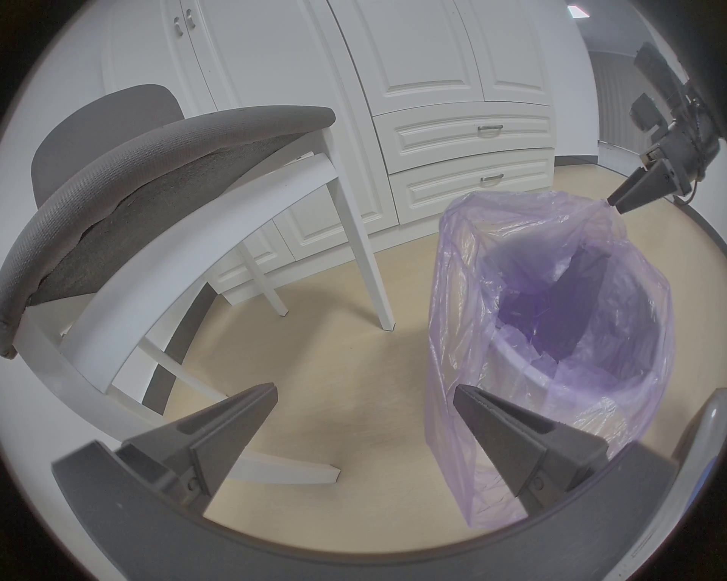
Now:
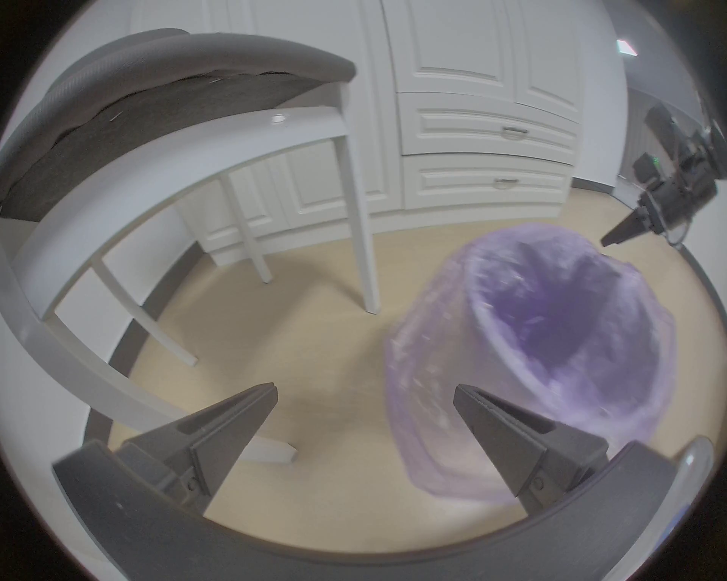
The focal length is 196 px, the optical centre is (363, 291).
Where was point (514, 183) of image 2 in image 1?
[499, 178]
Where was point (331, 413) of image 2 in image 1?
[366, 430]
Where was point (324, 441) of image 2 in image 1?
[363, 457]
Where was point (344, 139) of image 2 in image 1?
[336, 180]
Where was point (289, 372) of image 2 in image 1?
[320, 398]
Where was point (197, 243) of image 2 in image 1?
[208, 285]
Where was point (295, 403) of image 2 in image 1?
[329, 426]
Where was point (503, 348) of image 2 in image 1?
[505, 350]
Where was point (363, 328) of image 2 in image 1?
[382, 346]
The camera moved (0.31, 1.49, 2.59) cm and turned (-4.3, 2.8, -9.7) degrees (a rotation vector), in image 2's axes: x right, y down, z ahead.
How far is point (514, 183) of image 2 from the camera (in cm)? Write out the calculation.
In image 1: (499, 178)
Lens distortion: too large to triangulate
Depth by eye: about 56.0 cm
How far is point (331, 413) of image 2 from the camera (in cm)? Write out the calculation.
In image 1: (366, 430)
Lens distortion: too large to triangulate
Depth by eye: about 30.2 cm
